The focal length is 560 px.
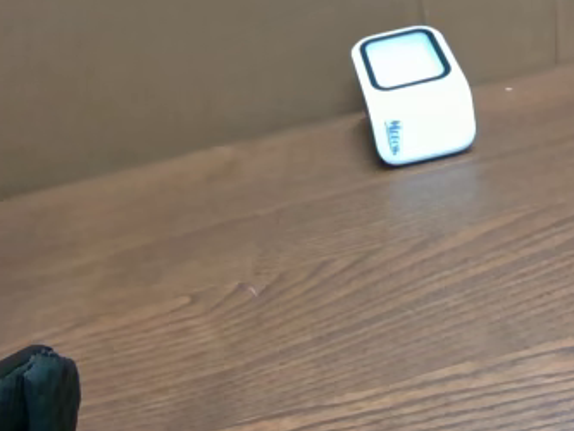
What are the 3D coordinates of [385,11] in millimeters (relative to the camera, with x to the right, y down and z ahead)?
(103, -214, 568)

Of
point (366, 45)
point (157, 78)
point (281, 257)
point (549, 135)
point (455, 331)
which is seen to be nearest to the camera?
point (455, 331)

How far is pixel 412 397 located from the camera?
0.959ft

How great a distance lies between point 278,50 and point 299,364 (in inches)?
14.55

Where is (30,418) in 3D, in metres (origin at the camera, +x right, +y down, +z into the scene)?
(-0.039, 0.031, 0.091)

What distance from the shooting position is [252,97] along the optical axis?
622 millimetres

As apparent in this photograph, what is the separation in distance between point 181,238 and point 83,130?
243 millimetres

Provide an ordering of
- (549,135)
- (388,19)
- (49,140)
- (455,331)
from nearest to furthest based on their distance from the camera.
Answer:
(455,331)
(549,135)
(388,19)
(49,140)

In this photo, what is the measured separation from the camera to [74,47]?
59.4 centimetres

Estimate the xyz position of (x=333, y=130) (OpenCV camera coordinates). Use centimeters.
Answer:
(5.0, -9.1, 59.2)

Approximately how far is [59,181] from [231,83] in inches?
9.48

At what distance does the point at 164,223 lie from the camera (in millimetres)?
511

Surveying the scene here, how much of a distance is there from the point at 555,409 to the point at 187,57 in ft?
1.595

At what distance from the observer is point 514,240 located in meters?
0.372

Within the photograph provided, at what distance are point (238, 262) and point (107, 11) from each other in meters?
0.316

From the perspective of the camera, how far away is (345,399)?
30.3 centimetres

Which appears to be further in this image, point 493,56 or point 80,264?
point 493,56

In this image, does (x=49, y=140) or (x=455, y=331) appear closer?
(x=455, y=331)

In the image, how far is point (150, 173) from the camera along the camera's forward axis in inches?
24.00

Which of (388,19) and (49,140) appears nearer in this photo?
(388,19)

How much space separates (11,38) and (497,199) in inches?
19.95

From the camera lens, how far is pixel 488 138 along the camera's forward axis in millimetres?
496

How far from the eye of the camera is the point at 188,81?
2.013ft
